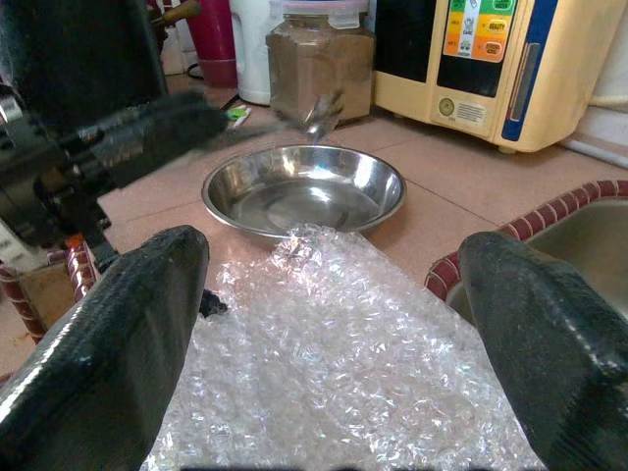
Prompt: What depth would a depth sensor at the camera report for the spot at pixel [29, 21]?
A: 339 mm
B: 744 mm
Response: A: 339 mm

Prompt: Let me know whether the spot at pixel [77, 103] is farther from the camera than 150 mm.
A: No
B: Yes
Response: B: Yes

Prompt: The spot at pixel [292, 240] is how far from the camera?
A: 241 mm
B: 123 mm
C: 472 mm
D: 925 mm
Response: A: 241 mm

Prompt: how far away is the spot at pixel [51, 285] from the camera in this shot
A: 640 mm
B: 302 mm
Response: B: 302 mm

